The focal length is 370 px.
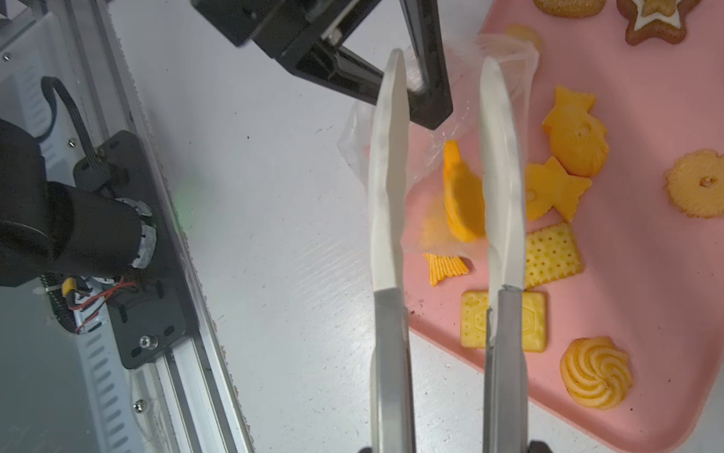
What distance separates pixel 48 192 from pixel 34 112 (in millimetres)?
219

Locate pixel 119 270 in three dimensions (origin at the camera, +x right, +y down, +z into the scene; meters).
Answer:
(-0.189, 0.035, 0.332)

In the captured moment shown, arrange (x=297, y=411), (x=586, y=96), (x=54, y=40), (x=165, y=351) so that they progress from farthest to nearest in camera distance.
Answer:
(x=54, y=40)
(x=165, y=351)
(x=297, y=411)
(x=586, y=96)

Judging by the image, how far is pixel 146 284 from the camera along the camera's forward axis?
1.125ft

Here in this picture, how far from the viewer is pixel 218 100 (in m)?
0.375

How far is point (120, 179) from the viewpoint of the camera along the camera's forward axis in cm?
38.4

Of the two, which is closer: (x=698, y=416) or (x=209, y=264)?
(x=698, y=416)

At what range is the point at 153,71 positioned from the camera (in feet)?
1.365

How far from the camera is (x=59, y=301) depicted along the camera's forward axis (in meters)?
0.378

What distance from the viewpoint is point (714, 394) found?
0.174m

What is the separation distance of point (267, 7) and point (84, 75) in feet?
1.366

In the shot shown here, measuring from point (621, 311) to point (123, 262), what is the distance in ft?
1.211

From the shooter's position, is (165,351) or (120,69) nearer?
(165,351)

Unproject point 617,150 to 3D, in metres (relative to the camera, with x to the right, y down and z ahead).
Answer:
(0.172, -0.048, 0.224)

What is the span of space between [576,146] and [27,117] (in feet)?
1.773

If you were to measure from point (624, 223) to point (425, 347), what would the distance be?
0.153 m

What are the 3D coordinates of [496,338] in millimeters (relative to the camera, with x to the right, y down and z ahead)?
(32, 24, 79)

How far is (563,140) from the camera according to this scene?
0.227 metres

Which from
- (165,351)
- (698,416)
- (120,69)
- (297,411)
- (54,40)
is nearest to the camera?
(698,416)

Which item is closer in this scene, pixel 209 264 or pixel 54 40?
pixel 209 264

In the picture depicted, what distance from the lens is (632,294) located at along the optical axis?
7.90 inches

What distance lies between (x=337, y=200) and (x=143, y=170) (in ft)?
0.634

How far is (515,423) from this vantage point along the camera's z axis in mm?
72
